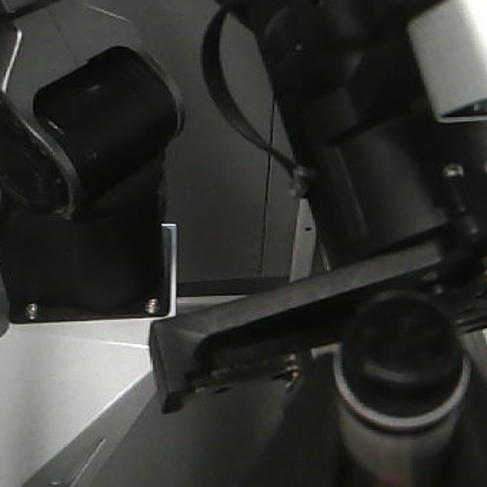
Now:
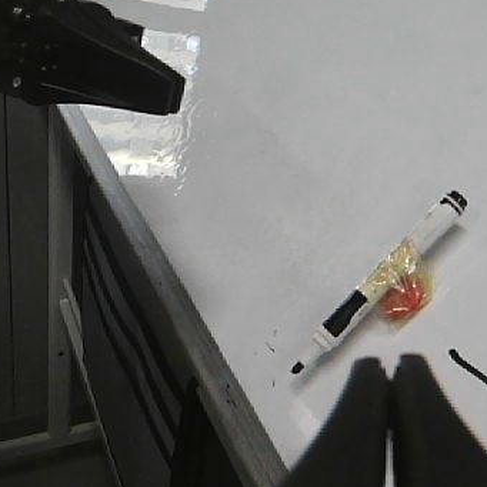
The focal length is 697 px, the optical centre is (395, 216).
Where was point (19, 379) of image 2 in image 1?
[267, 248]
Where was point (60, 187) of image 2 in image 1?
hidden
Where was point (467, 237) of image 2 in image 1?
out of view
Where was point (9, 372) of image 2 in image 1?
[259, 240]
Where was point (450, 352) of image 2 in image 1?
out of view
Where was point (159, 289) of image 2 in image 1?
hidden
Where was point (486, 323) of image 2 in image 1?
out of view
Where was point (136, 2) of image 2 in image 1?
out of view
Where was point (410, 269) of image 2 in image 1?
out of view
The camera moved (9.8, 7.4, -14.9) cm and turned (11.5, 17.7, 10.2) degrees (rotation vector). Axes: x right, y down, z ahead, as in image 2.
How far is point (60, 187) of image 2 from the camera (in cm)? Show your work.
Match in image 1: hidden, so can't triangulate
Estimated depth ≈ 100.2 cm
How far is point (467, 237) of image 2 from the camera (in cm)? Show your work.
Match in image 1: out of view, so can't triangulate
Estimated depth ≈ 40.8 cm
